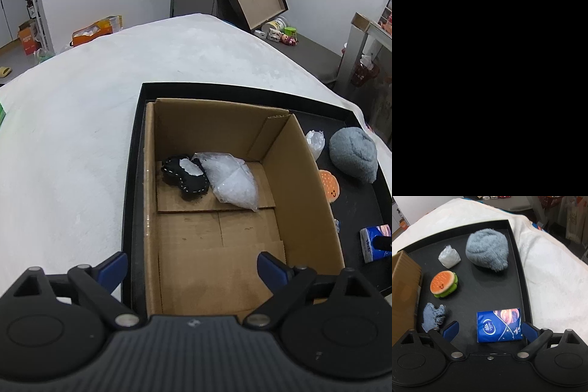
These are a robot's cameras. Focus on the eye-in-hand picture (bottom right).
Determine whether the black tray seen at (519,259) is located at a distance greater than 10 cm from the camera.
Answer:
Yes.
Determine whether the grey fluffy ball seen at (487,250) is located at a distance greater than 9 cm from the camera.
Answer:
Yes.
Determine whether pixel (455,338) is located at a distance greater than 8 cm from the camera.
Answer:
Yes.
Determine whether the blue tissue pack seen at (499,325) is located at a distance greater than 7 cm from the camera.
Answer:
Yes.
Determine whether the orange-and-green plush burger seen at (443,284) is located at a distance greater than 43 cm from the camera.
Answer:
No.
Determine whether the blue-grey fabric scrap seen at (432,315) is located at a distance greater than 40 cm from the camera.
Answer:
No.
